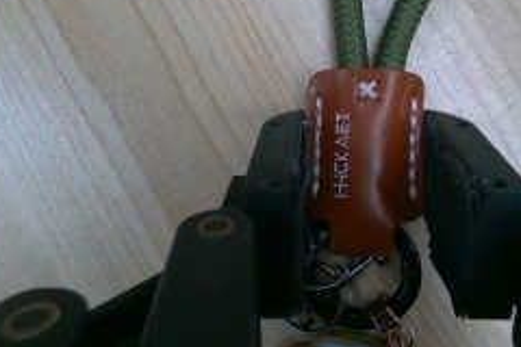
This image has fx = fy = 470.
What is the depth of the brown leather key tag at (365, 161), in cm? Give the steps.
Actual span ≈ 3.3 cm
Opposite edges: (365, 68), (365, 254)
Span in pixels = 254 − 68 = 186 px
Distance from the camera = focal length × actual span ÷ span in pixels = 470 × 3.3 ÷ 186 = 8.3 cm
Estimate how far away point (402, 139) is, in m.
0.085
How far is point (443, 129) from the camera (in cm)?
8.5
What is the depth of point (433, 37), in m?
0.114
